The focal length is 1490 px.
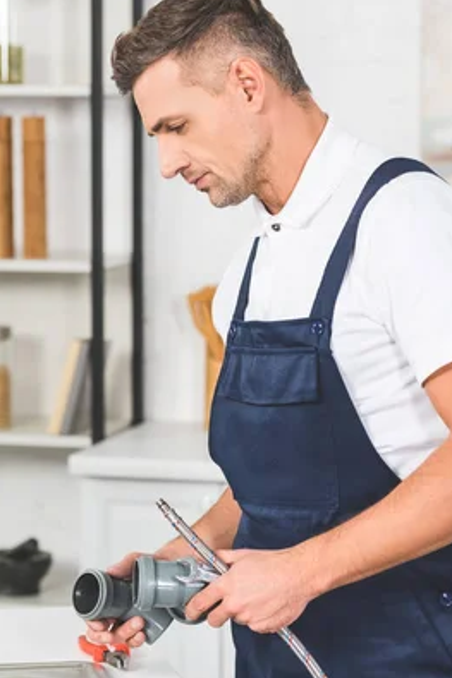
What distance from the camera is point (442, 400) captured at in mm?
1725

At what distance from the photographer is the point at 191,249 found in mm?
4054

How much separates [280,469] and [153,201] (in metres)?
2.19

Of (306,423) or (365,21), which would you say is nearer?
(306,423)

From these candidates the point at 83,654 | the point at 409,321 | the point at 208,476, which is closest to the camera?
the point at 409,321

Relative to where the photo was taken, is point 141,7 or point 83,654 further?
point 141,7

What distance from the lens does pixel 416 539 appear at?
1.69 metres

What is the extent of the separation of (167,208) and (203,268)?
0.19 meters

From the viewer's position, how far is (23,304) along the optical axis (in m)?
4.22

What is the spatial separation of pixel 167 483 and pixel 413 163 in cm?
174

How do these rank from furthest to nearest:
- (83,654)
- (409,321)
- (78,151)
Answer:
(78,151), (83,654), (409,321)

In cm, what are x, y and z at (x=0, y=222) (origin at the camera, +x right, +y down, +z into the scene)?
(-59, -31, 393)

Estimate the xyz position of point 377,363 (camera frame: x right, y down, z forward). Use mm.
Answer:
(192, 31, 1898)

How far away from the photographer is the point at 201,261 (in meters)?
4.05

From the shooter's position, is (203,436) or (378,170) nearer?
(378,170)

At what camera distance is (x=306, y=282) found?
6.44ft

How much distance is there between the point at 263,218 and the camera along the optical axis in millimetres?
2079

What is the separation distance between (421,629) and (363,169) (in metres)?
0.60

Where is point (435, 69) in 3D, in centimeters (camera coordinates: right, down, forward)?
(54, -69, 386)

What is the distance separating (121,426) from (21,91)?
93cm

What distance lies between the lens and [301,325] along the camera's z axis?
193cm

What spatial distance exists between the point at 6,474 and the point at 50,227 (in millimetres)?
723

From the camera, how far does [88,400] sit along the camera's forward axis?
3980 mm
